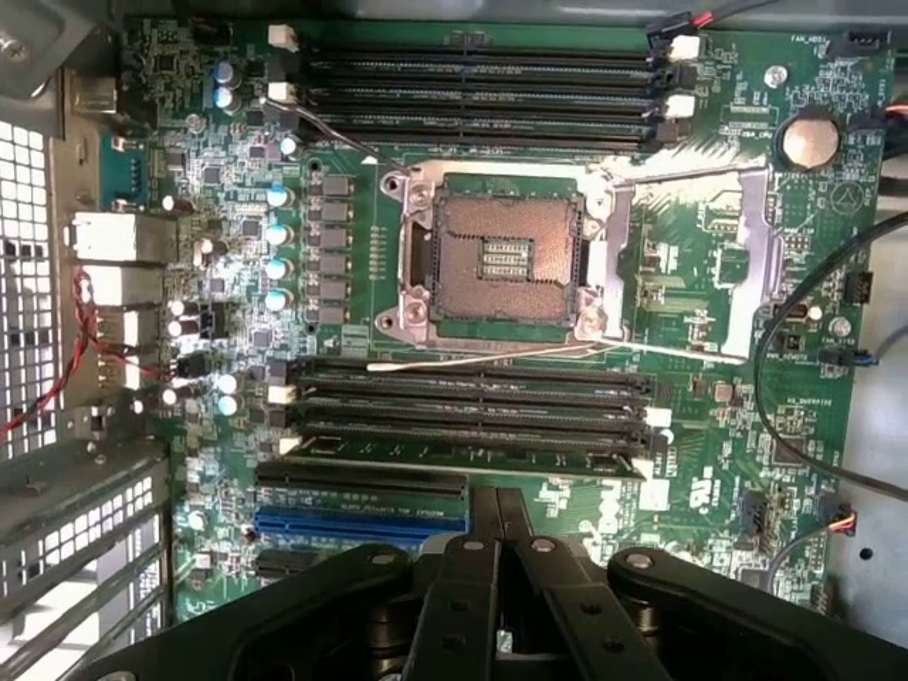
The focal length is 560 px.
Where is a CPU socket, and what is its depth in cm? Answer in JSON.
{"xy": [505, 263], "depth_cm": 22.5}
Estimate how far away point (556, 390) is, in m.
0.229
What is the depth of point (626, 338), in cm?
21.4
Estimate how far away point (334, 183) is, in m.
0.221
